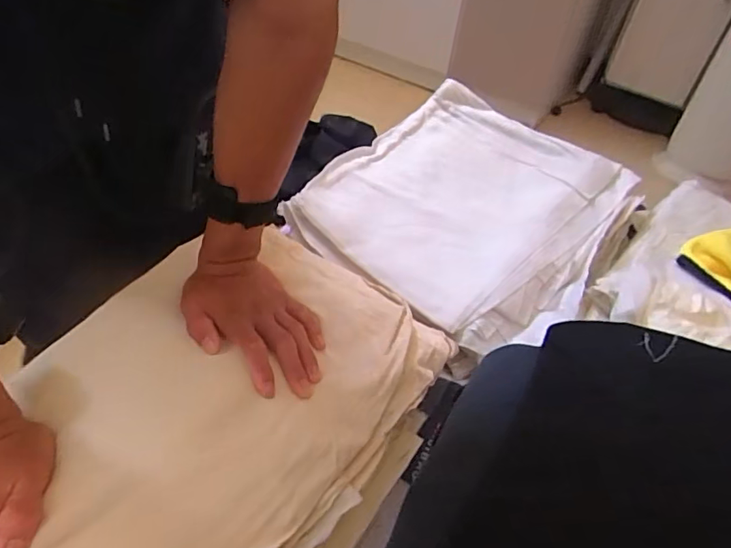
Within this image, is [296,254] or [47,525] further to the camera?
[296,254]

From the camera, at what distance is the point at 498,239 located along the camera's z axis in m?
0.64

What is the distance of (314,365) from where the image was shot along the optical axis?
465 mm

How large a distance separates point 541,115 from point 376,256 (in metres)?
1.80

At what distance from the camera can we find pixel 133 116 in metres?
0.53

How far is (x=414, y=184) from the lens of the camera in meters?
0.70

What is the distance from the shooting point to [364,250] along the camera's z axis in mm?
600

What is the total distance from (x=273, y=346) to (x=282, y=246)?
5.92 inches

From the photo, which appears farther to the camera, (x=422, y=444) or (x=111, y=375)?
(x=422, y=444)

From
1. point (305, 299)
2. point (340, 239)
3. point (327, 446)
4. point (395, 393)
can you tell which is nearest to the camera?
point (327, 446)

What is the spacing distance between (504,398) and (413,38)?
176.3 centimetres

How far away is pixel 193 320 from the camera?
18.06 inches

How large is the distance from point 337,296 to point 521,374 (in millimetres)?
210

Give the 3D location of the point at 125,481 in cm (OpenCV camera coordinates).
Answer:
(-15.6, 13.5, 33.5)

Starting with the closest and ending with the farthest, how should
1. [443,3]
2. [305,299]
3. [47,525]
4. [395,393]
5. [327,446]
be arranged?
[47,525], [327,446], [395,393], [305,299], [443,3]

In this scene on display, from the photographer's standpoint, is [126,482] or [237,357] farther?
[237,357]

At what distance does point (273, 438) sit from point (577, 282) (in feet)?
1.26

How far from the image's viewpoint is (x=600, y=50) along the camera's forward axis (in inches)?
79.67

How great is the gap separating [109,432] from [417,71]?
176.5cm

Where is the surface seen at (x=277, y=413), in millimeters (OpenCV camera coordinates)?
(-71, 112, 418)

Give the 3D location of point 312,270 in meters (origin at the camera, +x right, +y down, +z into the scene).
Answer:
(-0.056, -0.004, 0.548)

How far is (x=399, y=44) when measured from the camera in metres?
1.88

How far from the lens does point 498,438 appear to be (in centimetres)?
31.6
